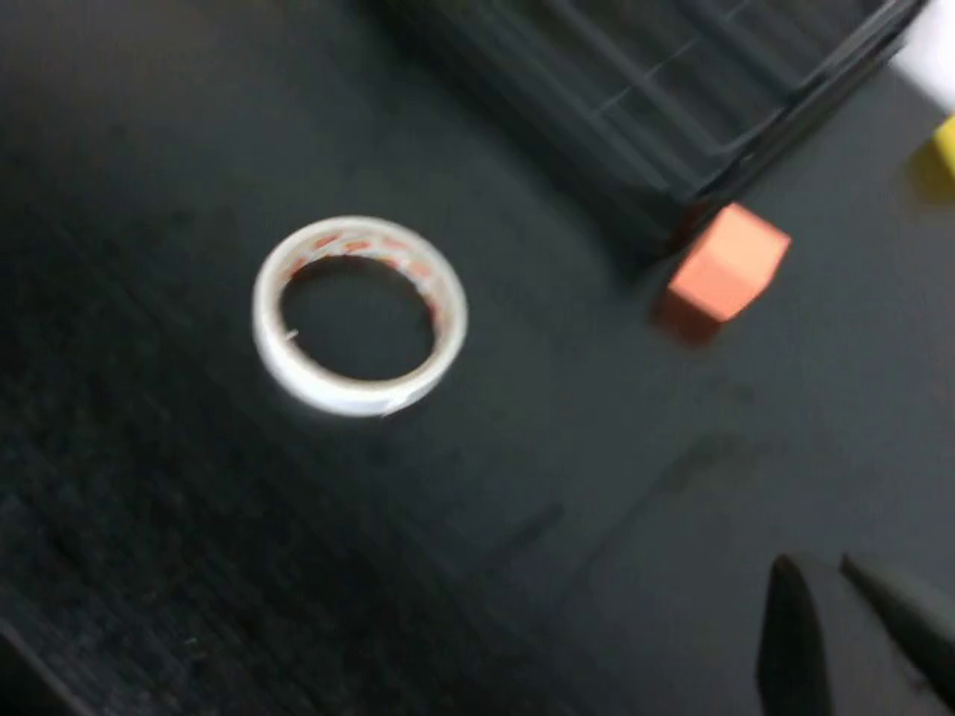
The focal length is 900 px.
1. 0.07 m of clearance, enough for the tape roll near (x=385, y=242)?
Nope.
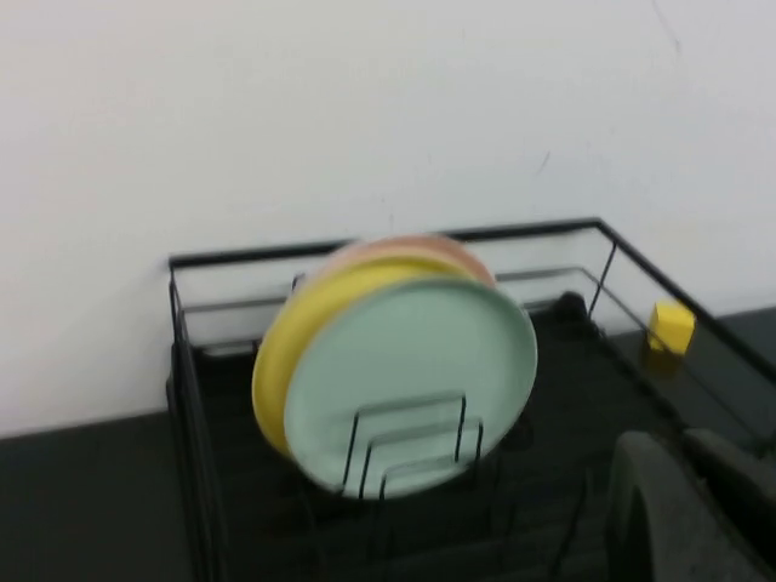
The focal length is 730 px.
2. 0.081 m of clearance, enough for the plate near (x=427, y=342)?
Nope.
